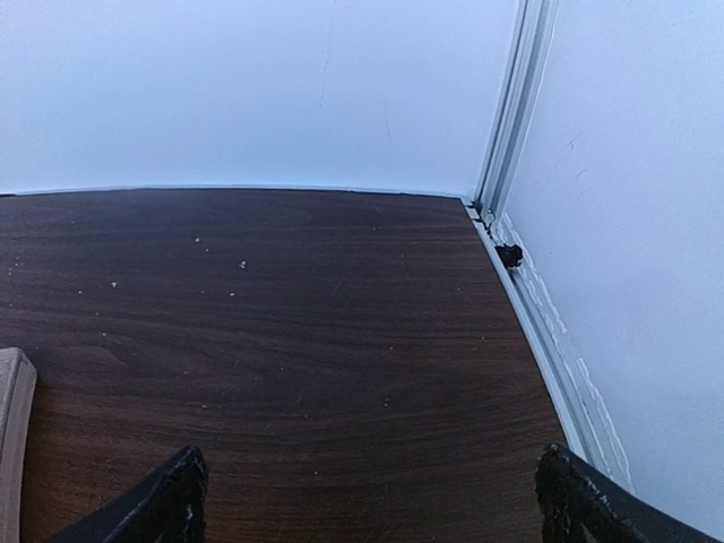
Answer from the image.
Operator: What's the z-distance of the spot at <352, 476> from the camera in cm? Digits only.
Robot: 18.2
Operator: Looking at this photo, what's the depth of the spot at <231, 91> in cm? Digits only.
Robot: 36.0
Operator: When you look at this photo, can you tell me which of the two, the spot at <283, 177> or the spot at <635, 234>, is positioned farther away from the camera that took it?
Robot: spot at <283, 177>
Operator: Find the depth of the spot at <72, 136>. [cm] Digits only.
Robot: 36.0
